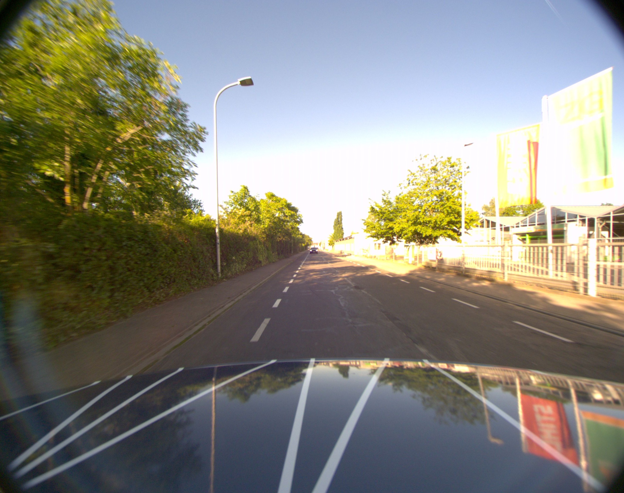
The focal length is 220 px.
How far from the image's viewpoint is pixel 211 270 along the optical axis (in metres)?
9.48

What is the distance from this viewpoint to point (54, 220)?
4.14 meters

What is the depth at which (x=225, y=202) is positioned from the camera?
12.9 metres

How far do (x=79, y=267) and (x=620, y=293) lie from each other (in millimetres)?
12496

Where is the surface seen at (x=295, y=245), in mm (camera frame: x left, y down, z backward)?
(4133, -834, -51357)

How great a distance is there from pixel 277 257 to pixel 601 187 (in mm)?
22776

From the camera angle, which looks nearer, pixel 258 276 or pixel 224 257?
pixel 224 257

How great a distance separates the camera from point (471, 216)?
46.4 feet

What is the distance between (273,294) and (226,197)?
24.5ft

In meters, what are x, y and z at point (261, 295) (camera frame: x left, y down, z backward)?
(1.87, 1.65, -7.86)

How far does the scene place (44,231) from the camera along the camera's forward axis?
13.1ft

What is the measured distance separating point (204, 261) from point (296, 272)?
672 centimetres

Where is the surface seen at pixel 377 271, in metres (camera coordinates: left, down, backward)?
(-3.63, 1.29, -12.29)

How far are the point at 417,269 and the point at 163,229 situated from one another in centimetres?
1332

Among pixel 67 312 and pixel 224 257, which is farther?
pixel 224 257

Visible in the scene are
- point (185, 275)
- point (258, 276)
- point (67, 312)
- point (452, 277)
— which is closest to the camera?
point (67, 312)

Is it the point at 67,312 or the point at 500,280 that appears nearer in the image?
the point at 67,312

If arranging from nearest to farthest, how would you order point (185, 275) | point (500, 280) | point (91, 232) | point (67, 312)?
point (67, 312)
point (91, 232)
point (185, 275)
point (500, 280)

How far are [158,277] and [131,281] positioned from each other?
33.8 inches

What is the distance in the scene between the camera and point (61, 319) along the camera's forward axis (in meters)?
3.78

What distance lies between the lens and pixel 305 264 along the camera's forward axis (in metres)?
20.0

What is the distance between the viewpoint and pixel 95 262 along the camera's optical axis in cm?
433

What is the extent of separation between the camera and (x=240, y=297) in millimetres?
7500
